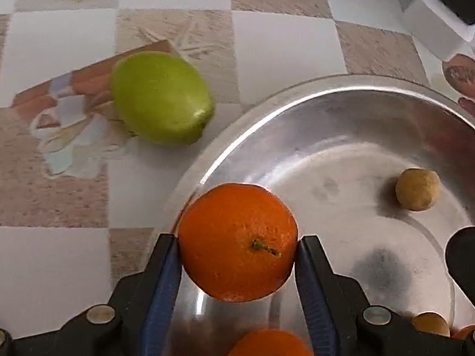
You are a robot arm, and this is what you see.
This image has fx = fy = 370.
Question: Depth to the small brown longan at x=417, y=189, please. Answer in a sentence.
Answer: The small brown longan at x=417, y=189 has a depth from the camera of 17.4 centimeters.

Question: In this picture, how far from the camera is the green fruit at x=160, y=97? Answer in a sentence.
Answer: From the lens, the green fruit at x=160, y=97 is about 14.9 centimeters away.

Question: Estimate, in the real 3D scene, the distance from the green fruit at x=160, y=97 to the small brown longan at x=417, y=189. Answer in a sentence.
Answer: distance from the green fruit at x=160, y=97 to the small brown longan at x=417, y=189 is roughly 13.3 centimeters

